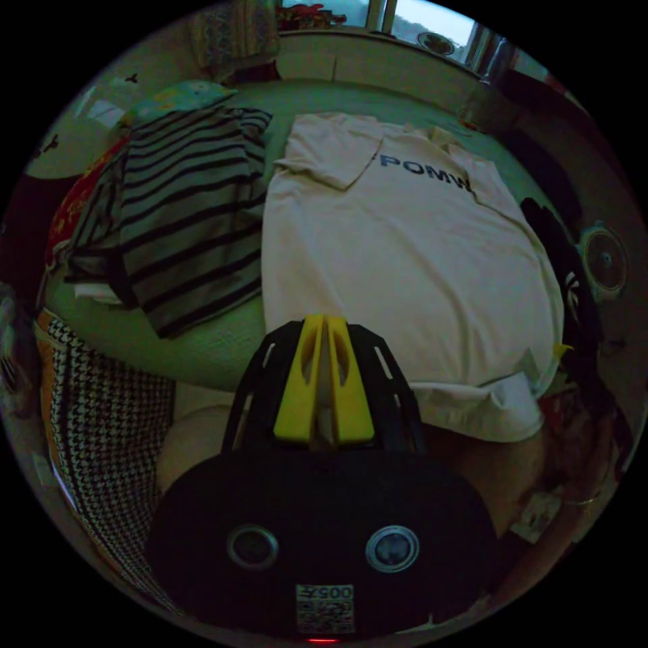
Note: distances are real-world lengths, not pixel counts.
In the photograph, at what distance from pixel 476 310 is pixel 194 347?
45.9 centimetres

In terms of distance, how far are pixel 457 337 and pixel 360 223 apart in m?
0.234

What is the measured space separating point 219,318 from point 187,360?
99mm

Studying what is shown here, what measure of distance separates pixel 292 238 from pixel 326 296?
100mm

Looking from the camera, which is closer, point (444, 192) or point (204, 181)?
point (204, 181)

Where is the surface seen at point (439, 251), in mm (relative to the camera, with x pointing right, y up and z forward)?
(190, 134, 272)

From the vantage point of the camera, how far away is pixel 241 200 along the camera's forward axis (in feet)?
0.754

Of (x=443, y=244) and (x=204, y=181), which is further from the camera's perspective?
(x=443, y=244)

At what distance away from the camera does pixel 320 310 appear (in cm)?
23.9

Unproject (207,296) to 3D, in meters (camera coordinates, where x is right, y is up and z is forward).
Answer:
(-0.176, 0.050, 0.243)

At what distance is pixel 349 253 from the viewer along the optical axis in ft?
0.860

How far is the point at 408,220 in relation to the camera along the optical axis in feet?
0.929

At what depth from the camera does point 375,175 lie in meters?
0.303

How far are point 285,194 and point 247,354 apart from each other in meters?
0.261

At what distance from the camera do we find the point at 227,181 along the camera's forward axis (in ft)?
0.682

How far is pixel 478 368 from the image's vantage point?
0.793ft

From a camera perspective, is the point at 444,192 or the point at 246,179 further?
the point at 444,192

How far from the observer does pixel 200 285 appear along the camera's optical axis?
0.234 m

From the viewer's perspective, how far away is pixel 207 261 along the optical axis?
8.96 inches

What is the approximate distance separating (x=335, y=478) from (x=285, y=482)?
0.015m

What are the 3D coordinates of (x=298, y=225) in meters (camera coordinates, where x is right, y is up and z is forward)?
(-0.043, 0.155, 0.253)
